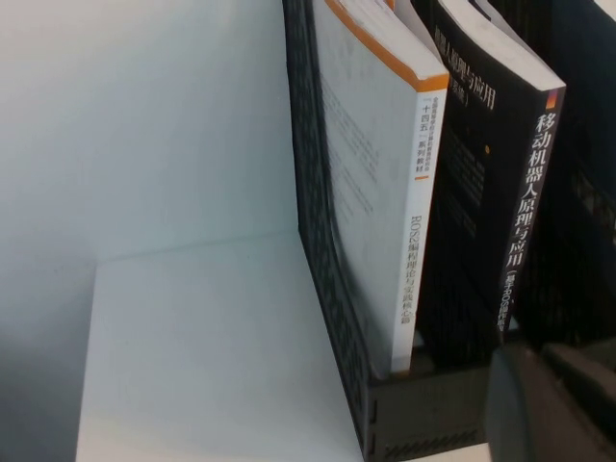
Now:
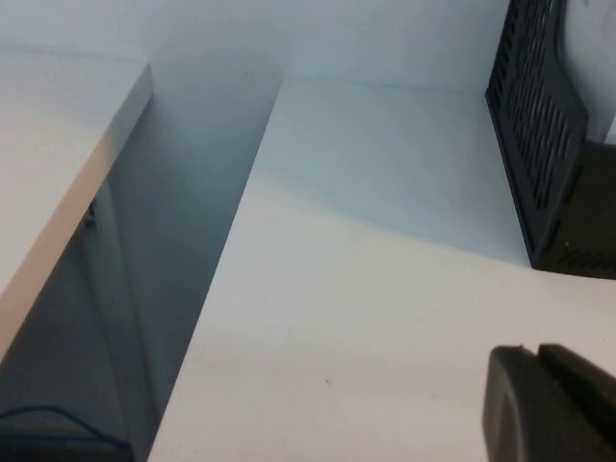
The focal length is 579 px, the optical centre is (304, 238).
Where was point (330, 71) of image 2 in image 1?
[147, 255]
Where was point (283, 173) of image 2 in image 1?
[119, 415]
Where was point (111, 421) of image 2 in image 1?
out of view
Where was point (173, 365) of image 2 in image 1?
out of view
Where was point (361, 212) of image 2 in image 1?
[203, 444]
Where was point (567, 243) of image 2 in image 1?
[387, 445]
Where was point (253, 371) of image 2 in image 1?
out of view
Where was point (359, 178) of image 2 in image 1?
[195, 396]
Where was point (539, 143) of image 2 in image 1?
[344, 340]
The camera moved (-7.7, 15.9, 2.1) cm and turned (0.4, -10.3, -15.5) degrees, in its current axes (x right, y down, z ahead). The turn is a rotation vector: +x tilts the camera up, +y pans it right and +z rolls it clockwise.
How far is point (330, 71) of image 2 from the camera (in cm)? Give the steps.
Same point in image 1: (147, 255)
Lens distortion: small
Without the rotation = (147, 255) rotated by (-0.4, 10.3, 15.5) degrees = (254, 231)
Shift in y = 231 - 71 = 160 px
Pixels from centre = 231 - 238 = -7 px
Depth = (focal length * move down - pixels from centre * move ahead) / shift = (579 * 15.9 - (-7) * 2.1) / 160 = (9206.1 - (-14.7)) / 160 = 9220.8 / 160 = 57.6 cm
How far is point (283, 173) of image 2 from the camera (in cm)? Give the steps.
Same point in image 1: (119, 415)
Lens distortion: small
Without the rotation = (119, 415) rotated by (-0.4, 10.3, 15.5) degrees = (189, 371)
Shift in y = 371 - 173 = 198 px
Pixels from centre = 371 - 238 = 133 px
Depth = (focal length * move down - pixels from centre * move ahead) / shift = (579 * 15.9 - 133 * 2.1) / 198 = (9206.1 - 279.3) / 198 = 8926.8 / 198 = 45.1 cm
